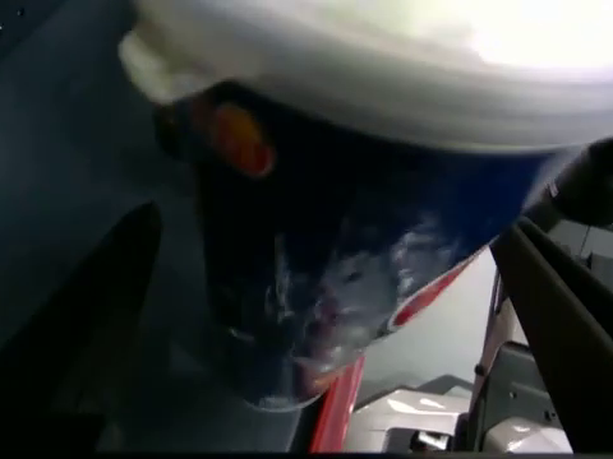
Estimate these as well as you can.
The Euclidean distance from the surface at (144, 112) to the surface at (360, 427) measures 845 mm.
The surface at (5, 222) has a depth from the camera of 234 mm.
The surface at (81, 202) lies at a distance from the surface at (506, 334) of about 389 mm.
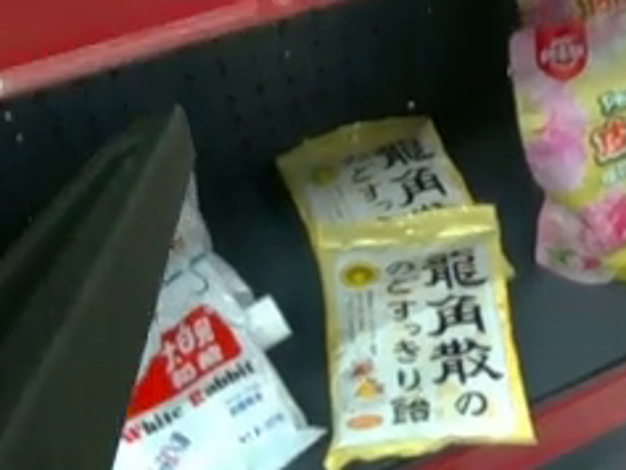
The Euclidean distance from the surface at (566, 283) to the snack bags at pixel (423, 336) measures 122 mm.
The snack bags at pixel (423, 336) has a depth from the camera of 584 mm.
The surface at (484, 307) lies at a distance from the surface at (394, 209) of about 115 mm.
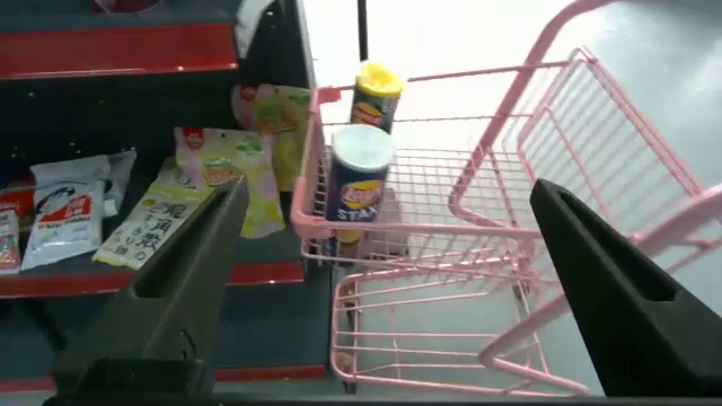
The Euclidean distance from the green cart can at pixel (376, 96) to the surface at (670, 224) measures 345 mm.
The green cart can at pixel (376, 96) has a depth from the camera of 481 mm.
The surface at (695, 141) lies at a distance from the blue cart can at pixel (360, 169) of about 2307 mm.
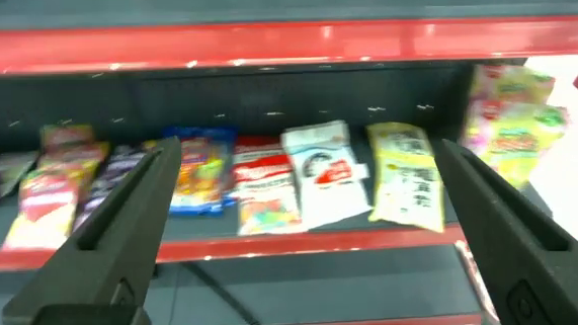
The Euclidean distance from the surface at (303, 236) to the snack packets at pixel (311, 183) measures 106 mm.
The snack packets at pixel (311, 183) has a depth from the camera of 671 mm.
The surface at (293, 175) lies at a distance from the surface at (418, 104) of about 367 mm.
